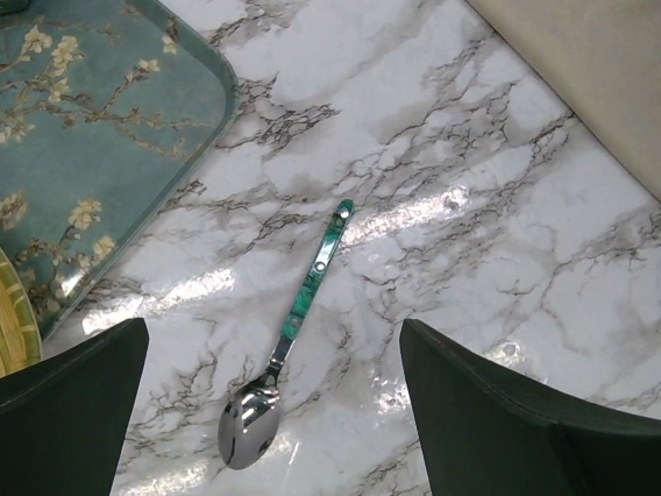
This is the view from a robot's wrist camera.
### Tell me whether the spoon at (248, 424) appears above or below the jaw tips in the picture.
below

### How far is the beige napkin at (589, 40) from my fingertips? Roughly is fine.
413mm

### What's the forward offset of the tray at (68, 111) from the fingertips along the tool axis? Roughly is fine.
234mm

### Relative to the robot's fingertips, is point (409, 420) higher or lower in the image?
lower

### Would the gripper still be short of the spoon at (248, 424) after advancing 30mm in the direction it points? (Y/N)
Y

